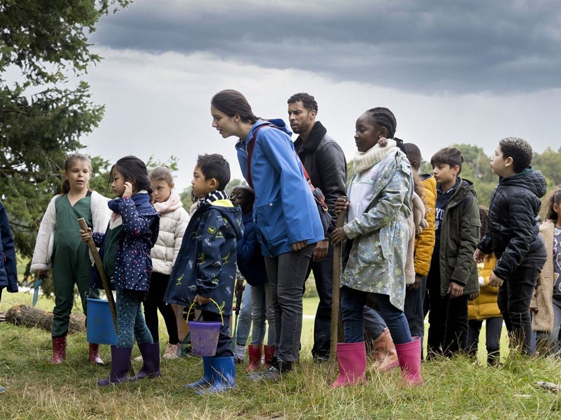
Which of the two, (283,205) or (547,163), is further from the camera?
(547,163)

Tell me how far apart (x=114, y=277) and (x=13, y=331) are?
3.79m

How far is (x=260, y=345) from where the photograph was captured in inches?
231

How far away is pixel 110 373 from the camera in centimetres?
536

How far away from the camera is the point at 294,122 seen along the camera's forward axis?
6.07m

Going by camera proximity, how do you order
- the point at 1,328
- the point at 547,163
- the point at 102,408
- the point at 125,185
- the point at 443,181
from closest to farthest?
the point at 102,408 < the point at 125,185 < the point at 443,181 < the point at 1,328 < the point at 547,163

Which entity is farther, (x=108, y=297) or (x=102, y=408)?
(x=108, y=297)

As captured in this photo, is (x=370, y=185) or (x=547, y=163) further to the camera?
(x=547, y=163)

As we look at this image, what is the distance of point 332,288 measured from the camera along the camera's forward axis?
199 inches

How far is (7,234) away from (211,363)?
1952 millimetres

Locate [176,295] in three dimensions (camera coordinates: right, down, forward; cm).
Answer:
(-74, 61, 487)

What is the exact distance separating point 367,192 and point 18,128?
8.49m

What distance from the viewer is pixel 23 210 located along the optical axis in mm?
11187

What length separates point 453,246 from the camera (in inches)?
238

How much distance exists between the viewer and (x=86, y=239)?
5.29 m

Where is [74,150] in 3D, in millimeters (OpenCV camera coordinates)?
(-3692, -1074, 12160)

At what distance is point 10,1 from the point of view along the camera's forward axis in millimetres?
10834

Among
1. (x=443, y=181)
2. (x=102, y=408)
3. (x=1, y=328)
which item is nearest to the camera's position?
(x=102, y=408)

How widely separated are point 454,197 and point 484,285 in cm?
99

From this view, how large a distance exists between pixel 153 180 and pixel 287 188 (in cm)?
221

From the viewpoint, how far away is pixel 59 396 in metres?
4.78

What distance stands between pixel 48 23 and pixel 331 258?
8.26 meters

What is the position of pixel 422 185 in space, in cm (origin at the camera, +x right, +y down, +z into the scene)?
(121, -21, 585)
